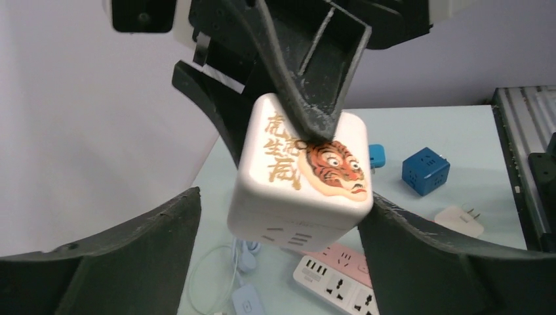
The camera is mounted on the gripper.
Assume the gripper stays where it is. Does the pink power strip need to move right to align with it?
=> no
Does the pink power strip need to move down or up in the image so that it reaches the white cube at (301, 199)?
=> up
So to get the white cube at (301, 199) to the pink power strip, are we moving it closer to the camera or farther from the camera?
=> farther
